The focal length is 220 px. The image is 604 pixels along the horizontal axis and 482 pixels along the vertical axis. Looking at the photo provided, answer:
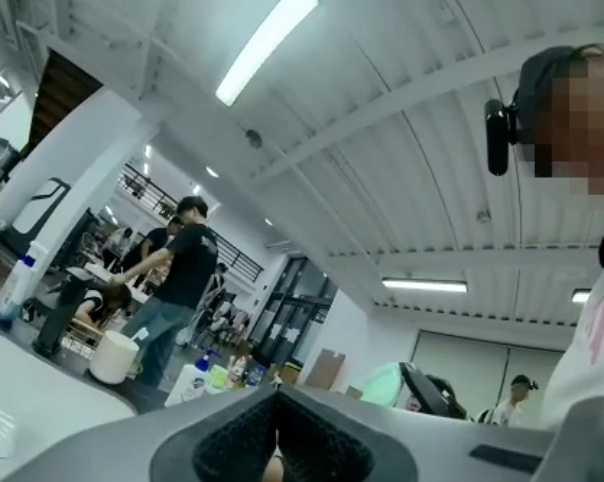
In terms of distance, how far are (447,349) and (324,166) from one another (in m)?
3.817

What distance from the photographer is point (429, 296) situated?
11.375ft

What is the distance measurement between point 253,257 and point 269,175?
2.849 m

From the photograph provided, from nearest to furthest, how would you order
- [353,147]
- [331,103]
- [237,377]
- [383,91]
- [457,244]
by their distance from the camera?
[237,377] → [383,91] → [331,103] → [353,147] → [457,244]

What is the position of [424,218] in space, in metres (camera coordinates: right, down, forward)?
(1.349, -0.274, 2.326)

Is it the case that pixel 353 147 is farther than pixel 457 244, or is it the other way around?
pixel 457 244

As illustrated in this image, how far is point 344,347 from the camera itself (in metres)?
4.487

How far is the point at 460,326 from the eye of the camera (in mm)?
3435

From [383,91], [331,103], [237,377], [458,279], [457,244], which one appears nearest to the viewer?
[237,377]

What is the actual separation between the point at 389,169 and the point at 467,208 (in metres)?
0.855

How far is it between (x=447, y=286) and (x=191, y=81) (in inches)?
147.14

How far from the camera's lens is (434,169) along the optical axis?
1834 millimetres

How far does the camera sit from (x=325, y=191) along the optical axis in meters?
2.704

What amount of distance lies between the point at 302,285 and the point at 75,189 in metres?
4.858

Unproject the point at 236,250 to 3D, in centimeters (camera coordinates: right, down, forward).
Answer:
(-149.6, 19.5, 483.5)

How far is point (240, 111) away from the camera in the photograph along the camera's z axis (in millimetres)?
2192

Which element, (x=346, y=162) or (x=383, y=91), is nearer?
(x=383, y=91)

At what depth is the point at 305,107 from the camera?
1907 millimetres

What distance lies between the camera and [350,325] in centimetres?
476.1

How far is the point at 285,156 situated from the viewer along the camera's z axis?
7.367 ft

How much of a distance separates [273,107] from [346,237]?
6.568 ft

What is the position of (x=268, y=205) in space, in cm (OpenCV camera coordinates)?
(-48.1, -51.8, 313.7)
